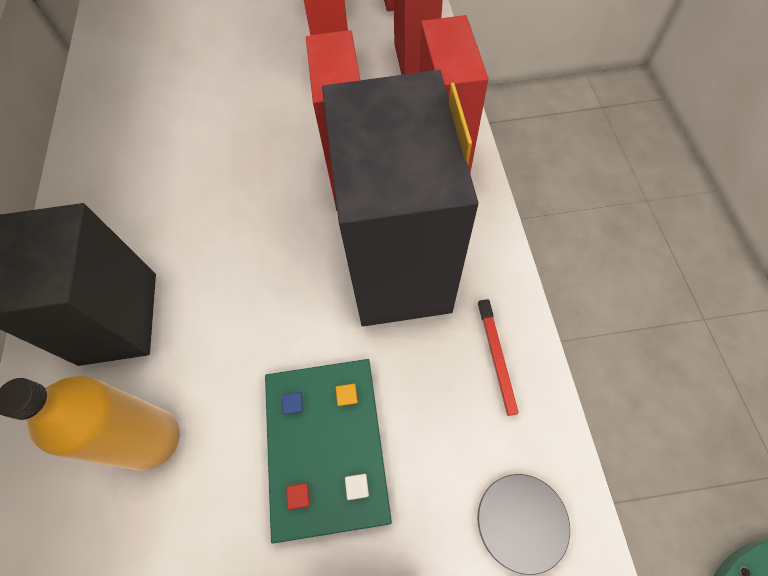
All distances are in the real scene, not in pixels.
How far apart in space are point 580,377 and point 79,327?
1.265m

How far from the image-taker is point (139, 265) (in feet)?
2.178

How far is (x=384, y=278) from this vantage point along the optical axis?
21.28 inches

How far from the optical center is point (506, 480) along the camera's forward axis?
22.16 inches

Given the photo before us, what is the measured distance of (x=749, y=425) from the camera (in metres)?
1.308

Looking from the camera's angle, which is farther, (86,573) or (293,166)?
(293,166)

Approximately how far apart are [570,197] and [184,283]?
4.541ft

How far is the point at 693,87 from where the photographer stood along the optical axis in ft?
5.543

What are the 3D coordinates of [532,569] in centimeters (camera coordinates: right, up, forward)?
(16.4, -31.0, 52.2)

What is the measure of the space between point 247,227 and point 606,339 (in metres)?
1.149

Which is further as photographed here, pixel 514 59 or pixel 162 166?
pixel 514 59

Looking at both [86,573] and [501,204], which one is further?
[501,204]

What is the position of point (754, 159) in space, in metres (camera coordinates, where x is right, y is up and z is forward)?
(1.156, 0.401, 1.479)

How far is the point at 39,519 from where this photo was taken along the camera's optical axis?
22.48 inches

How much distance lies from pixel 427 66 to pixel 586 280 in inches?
43.90

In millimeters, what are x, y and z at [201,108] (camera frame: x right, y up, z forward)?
(-332, 326, 862)

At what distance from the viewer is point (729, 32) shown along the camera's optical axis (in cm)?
150.2

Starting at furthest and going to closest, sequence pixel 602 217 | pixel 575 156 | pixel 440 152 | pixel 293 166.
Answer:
pixel 575 156, pixel 602 217, pixel 293 166, pixel 440 152

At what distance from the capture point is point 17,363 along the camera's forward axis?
2.164ft

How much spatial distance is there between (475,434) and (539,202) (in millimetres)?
1243

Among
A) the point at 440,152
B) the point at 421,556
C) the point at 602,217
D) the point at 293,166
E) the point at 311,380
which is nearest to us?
the point at 440,152

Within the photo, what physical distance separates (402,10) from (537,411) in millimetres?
637

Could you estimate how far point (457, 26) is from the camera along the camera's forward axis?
0.602 metres
